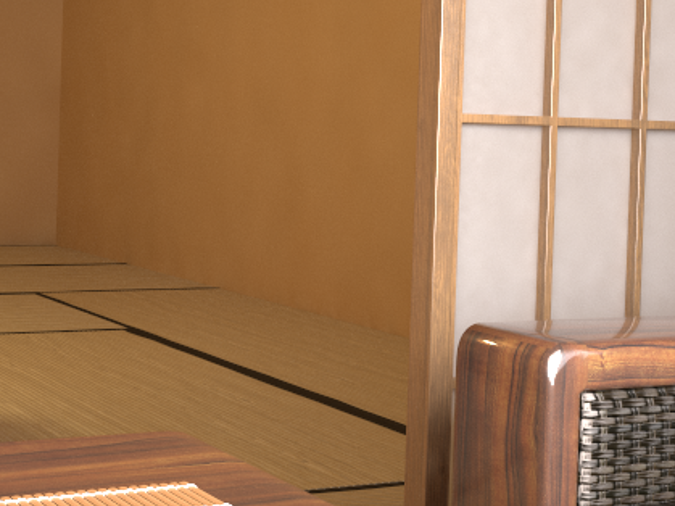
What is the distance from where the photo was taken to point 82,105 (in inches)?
286

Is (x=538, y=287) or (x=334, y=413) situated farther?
(x=334, y=413)

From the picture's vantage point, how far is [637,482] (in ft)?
3.94

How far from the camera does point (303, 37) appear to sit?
17.6ft

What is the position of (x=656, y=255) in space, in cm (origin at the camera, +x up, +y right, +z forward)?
(0, 68, 322)

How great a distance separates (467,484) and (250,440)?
1.95m

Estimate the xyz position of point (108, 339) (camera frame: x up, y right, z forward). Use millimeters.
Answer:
(-272, -715, 4455)

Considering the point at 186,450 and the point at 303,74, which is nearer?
the point at 186,450

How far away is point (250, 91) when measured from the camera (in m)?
5.71

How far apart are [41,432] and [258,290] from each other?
8.57 ft

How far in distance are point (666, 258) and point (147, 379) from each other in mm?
1378

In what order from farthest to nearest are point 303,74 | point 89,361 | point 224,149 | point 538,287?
point 224,149
point 303,74
point 89,361
point 538,287

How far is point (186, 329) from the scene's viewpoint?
4.74m

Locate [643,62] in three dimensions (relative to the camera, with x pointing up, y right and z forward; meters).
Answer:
(0.23, 0.36, 1.73)

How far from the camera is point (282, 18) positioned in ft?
18.0

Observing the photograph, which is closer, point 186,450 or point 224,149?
point 186,450

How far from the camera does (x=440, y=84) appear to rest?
158cm

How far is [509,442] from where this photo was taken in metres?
1.19

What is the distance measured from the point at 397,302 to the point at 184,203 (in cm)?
167

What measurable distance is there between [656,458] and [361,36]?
154 inches

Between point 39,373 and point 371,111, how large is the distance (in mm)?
1686

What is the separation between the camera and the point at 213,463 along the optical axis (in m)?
0.81

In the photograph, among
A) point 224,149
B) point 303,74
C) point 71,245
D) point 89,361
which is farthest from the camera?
point 71,245
